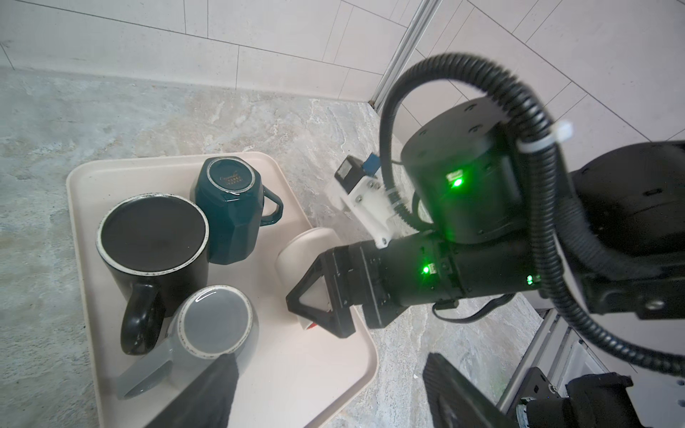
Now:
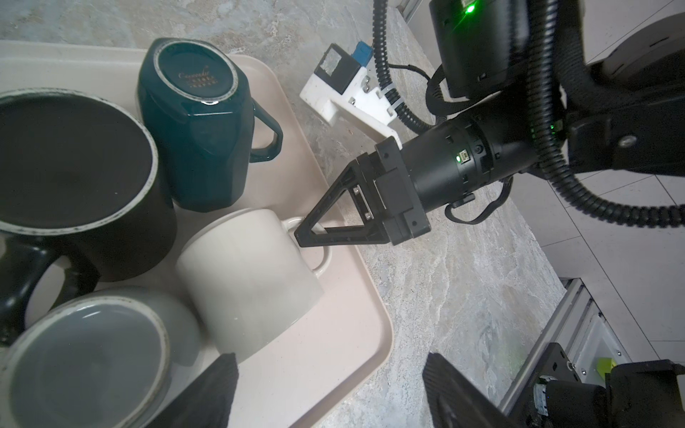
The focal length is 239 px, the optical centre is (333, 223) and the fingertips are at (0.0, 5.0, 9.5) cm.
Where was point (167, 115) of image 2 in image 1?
[211, 201]
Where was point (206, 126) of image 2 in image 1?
[234, 206]
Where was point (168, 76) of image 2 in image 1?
[214, 179]
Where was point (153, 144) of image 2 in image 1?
[206, 221]
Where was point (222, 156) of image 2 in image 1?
[243, 224]
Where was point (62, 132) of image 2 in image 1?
[157, 217]
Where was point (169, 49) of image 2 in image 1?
[215, 164]
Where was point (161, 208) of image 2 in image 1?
[205, 260]
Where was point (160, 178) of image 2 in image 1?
[208, 241]
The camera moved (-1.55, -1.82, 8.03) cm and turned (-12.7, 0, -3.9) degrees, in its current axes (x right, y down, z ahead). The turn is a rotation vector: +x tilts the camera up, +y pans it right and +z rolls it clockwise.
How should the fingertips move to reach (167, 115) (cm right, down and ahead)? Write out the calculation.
In image 1: (211, 201)
Lens distortion: small
Corrected for the turn = (211, 201) rotated by (12.7, 0, 3.9) degrees = (209, 137)
Shift in x = 209 - 167 = 42 px
Pixels from centre = 209 - 333 = -124 px
Depth = (focal length × move right - pixels from centre × move ahead) / shift = (239 × (-1.55) - (-124) × 8.03) / 42 = (-370.45 - (-995.72)) / 42 = 625.27 / 42 = 14.9 cm
Right of the camera ≈ -10.3 cm
Down from the camera ≈ -6.4 cm
From the fingertips = (right, down, depth) - fingertips = (-10.3, -6.4, 14.9) - (0.0, 5.0, 9.5) = (-10.3, -11.4, 5.4) cm
Is that point where the fingertips would close? no
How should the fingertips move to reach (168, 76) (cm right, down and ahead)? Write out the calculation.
In image 1: (214, 179)
Lens distortion: small
Corrected for the turn = (214, 179) rotated by (12.7, 0, 3.9) degrees = (211, 112)
Shift in x = 211 - 168 = 43 px
Pixels from centre = 211 - 333 = -122 px
Depth = (focal length × move right - pixels from centre × move ahead) / shift = (239 × (-1.55) - (-122) × 8.03) / 43 = (-370.45 - (-979.66)) / 43 = 609.21 / 43 = 14.2 cm
Right of the camera ≈ -9.8 cm
Down from the camera ≈ -8.2 cm
From the fingertips = (right, down, depth) - fingertips = (-9.8, -8.2, 14.2) - (0.0, 5.0, 9.5) = (-9.8, -13.2, 4.7) cm
Is that point where the fingertips would close? no
